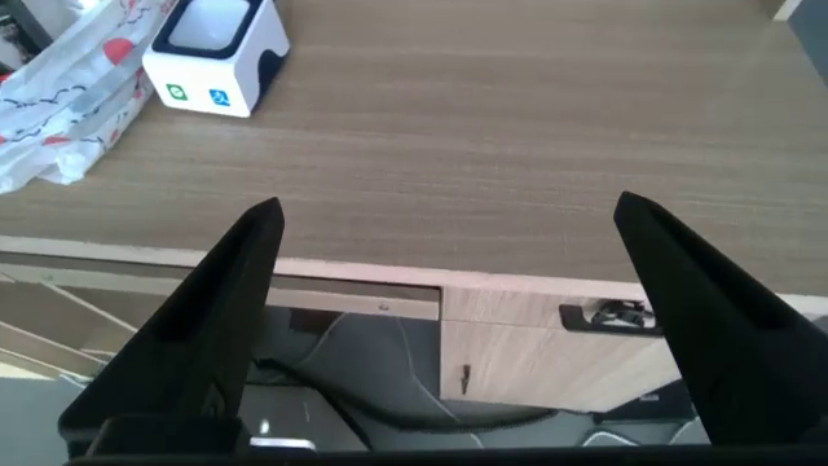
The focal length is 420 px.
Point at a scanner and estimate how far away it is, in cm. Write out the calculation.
Location: (212, 58)
Edge pixels: (142, 58), (283, 58)
Apparent size = 283 - 142 = 141 px
Real size ~ 12.6 cm
Distance from the camera = focal length * real size / apparent size = 420 * 12.6 / 141 = 37.5 cm
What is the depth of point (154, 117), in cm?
42.0
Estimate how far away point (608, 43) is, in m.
0.434
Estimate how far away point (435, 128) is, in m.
0.389
